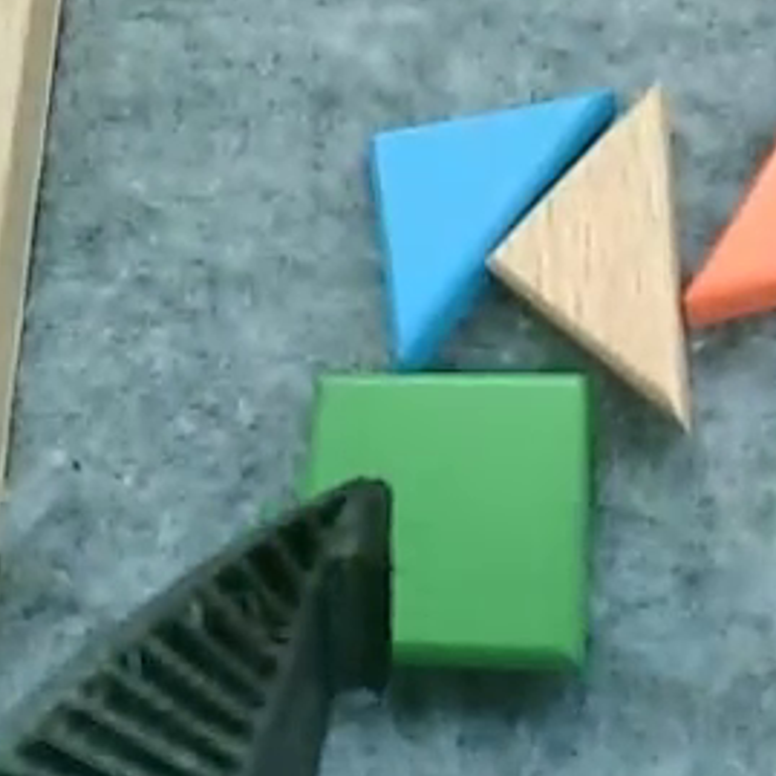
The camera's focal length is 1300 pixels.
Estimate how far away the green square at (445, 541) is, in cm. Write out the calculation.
True size ≈ 3.4 cm
Opposite edges: (443, 660), (449, 372)
Size in the image = √((449 - 443)² + (660 - 372)²) = 288 px
Depth = focal length · true size / size in the image = 1300 · 3.4 / 288 = 15.3 cm
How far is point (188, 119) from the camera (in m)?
0.195
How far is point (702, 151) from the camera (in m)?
0.176
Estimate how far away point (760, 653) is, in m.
0.149
